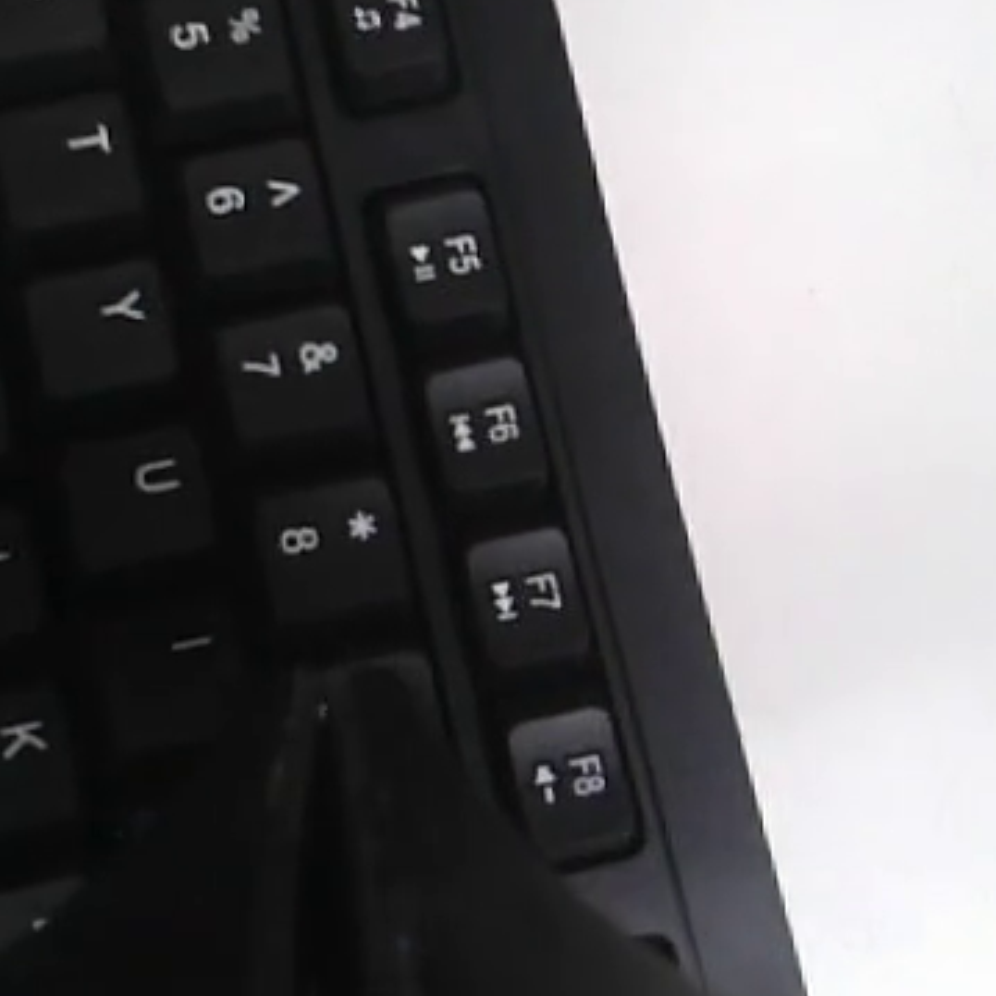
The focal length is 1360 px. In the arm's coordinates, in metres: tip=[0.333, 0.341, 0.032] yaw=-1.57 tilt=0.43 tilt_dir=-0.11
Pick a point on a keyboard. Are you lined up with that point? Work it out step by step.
Keyboard: at (23, 301)
Going straight down, the gripper lands at: (304, 801)
Error right in the picture ≈ -0.031 m
Error up in the picture ≈ 0.052 m
Picture right, in the arm's axes = (cos(yaw), sin(yaw)) = (cos(-1.57), sin(-1.57)) = (0.001, -1.000)
Picture up, in the arm's axes = (-sin(yaw), cos(yaw)) = (1.000, 0.001)
Move = error right × picture right + error up × picture up = -0.031 × (0.001, -1.000) + 0.052 × (1.000, 0.001) = (0.052, 0.031) m
New position = tip + move = (0.333, 0.341) + (0.052, 0.031) = (0.385, 0.372) m
Distance to move = √(0.052² + 0.031²) = 0.061 m
Lined up (within 0.02 m)? 0.061 ≥ 0.02, so no
